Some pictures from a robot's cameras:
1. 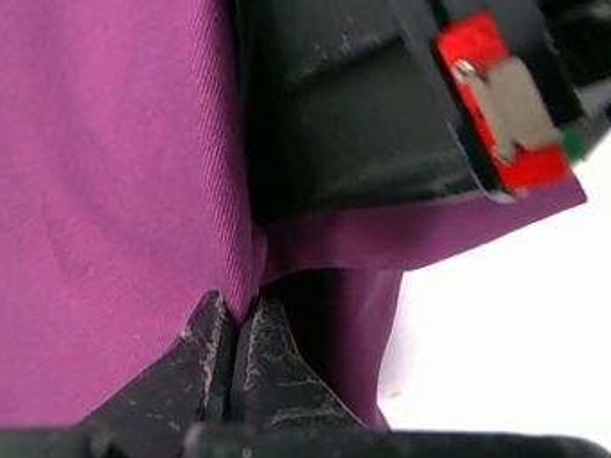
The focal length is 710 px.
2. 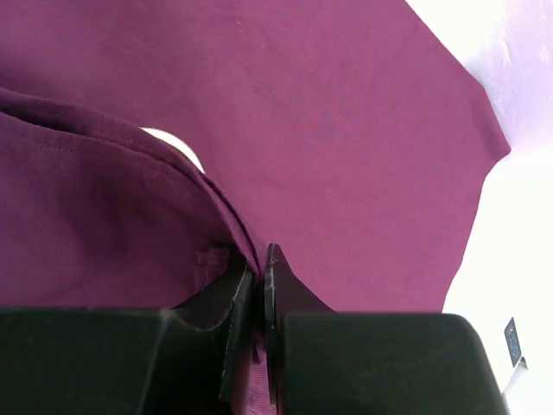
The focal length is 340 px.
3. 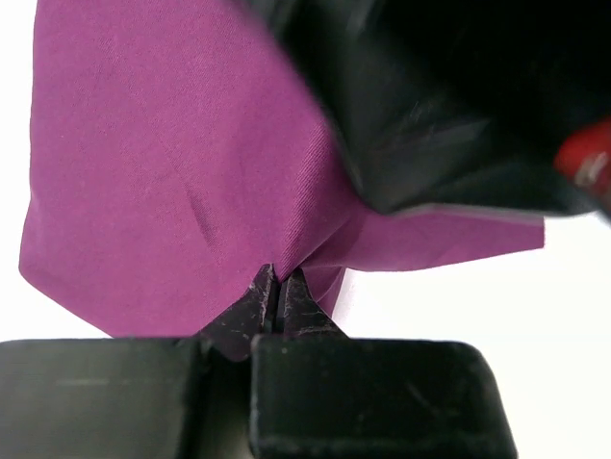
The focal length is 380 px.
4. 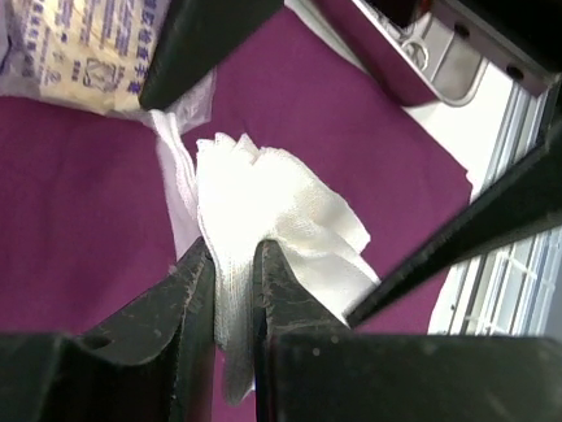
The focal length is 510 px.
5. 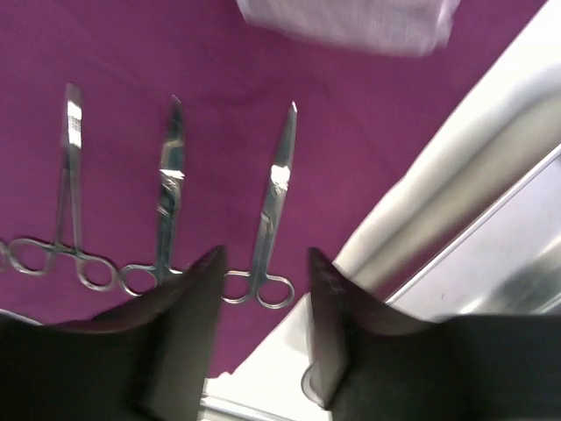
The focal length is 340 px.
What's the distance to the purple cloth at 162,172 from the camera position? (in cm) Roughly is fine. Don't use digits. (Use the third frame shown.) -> seventeen centimetres
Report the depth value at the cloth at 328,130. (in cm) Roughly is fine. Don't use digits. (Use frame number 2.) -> twenty-seven centimetres
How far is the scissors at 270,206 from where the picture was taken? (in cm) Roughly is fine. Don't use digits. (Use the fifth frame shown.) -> twenty centimetres
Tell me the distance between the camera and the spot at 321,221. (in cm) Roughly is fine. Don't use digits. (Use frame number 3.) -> thirteen centimetres
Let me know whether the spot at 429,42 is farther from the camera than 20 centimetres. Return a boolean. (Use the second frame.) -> true
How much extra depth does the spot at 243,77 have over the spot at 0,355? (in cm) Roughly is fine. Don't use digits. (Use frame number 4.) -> twenty-eight centimetres
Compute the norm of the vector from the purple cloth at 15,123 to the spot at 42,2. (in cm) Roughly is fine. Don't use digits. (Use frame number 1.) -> three centimetres
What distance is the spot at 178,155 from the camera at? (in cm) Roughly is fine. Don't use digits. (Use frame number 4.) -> fourteen centimetres
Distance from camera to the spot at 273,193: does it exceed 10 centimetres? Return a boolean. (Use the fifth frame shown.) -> true
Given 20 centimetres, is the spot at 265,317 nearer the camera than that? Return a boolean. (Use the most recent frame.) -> false
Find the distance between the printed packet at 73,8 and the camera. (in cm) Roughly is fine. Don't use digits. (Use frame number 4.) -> twenty-three centimetres
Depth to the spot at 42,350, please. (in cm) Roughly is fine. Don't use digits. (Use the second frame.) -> three centimetres
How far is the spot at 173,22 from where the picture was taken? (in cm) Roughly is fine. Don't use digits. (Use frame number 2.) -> nineteen centimetres
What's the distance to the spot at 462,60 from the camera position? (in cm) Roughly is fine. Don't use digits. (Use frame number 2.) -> thirty-five centimetres
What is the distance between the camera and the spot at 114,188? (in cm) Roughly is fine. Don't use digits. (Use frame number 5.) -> nineteen centimetres
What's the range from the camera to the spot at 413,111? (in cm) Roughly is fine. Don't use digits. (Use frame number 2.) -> thirty-two centimetres
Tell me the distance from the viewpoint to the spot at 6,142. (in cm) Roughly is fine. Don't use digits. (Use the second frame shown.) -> fourteen centimetres
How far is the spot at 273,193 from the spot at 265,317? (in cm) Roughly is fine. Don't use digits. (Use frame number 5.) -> ten centimetres
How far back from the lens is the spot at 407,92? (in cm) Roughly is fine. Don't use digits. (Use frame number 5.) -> seventeen centimetres
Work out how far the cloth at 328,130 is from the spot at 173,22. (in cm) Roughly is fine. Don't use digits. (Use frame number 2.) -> thirteen centimetres
